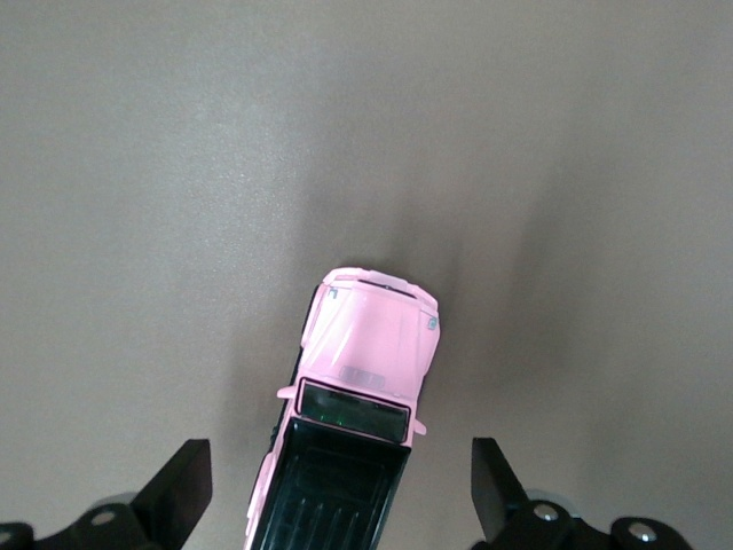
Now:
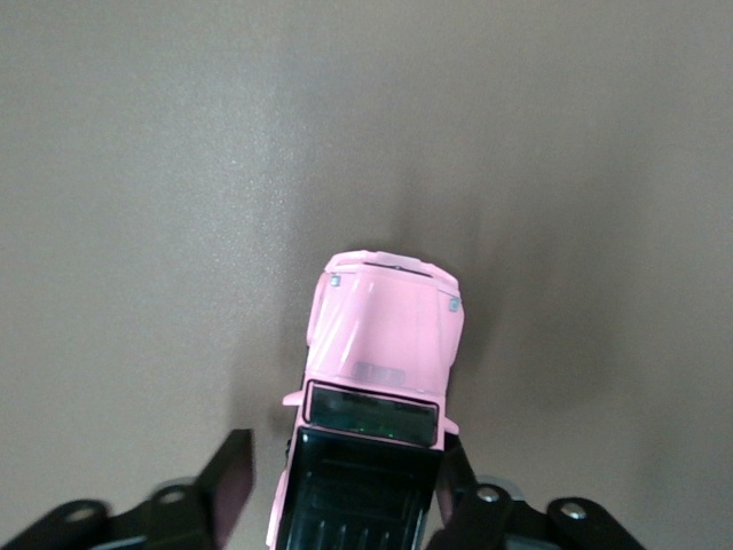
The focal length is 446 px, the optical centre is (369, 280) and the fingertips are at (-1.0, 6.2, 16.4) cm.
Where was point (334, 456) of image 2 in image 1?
[319, 444]
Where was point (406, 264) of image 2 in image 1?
[394, 284]
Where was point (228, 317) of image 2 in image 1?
[225, 313]
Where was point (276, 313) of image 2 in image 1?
[269, 312]
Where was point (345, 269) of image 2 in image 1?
[341, 284]
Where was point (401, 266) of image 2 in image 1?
[390, 286]
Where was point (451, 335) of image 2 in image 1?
[428, 349]
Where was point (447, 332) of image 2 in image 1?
[424, 347]
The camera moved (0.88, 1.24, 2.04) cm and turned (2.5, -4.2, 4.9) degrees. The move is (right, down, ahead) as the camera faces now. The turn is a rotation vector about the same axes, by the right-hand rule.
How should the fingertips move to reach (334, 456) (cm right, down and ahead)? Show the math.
Same point in image 1: (319, 444)
Lens distortion: small
Corrected for the turn = (319, 444) rotated by (-2.5, 4.2, -4.9) degrees = (366, 468)
Parallax in x = 366 - 334 = 32 px
Pixels from centre = 366 - 369 = -3 px
Depth = (focal length × move right - pixels from centre × move ahead) / parallax = (446 × 0.88 - (-3) × 2.04) / 32 = (392.48 - (-6.12)) / 32 = 398.6 / 32 = 12.5 cm
Right of the camera = (x - centre x) × depth / focal length = (334 - 369) × 12.5 / 446 = -1.0 cm
Down from the camera = (y - centre y) × depth / focal length = (456 - 280) × 12.5 / 446 = 4.9 cm
From the fingertips = (right, down, depth) - fingertips = (-1.0, 4.9, 12.5) - (-1.0, 6.2, 16.4) = (0.0, -1.3, -3.9) cm
Between the fingers? maybe
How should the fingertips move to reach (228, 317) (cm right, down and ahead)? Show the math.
Same point in image 1: (225, 313)
Lens distortion: small
Corrected for the turn = (225, 313) rotated by (-2.5, 4.2, -4.9) degrees = (264, 342)
Parallax in x = 264 - 228 = 36 px
Pixels from centre = 264 - 369 = -105 px
Depth = (focal length × move right - pixels from centre × move ahead) / parallax = (446 × 0.88 - (-105) × 2.04) / 36 = (392.48 - (-214.2)) / 36 = 606.68 / 36 = 16.9 cm
Right of the camera = (x - centre x) × depth / focal length = (228 - 369) × 16.9 / 446 = -5.3 cm
Down from the camera = (y - centre y) × depth / focal length = (317 - 280) × 16.9 / 446 = 1.4 cm
From the fingertips = (right, down, depth) - fingertips = (-5.3, 1.4, 16.9) - (-1.0, 6.2, 16.4) = (-4.3, -4.8, 0.5) cm
Between the fingers? no
